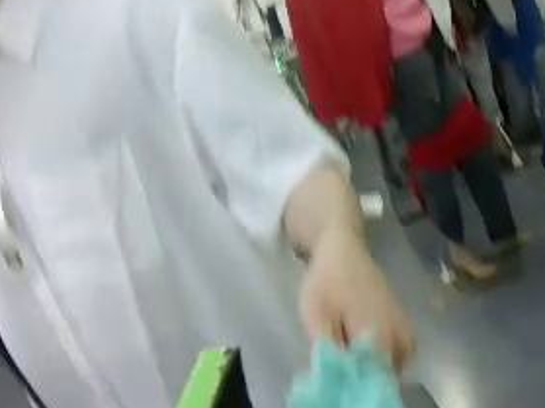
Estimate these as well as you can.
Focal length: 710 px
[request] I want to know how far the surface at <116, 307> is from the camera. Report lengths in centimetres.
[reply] The camera is 76 centimetres from the surface at <116, 307>.
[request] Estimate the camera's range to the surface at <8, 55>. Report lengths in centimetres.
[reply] It's about 74 centimetres away.
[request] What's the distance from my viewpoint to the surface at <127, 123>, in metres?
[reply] Looks like 0.73 metres.
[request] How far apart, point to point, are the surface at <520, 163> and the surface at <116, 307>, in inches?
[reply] I'd say 111 inches.
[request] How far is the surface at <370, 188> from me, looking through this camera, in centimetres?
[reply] I'd estimate 396 centimetres.
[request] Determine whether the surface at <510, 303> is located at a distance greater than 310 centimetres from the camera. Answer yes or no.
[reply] No
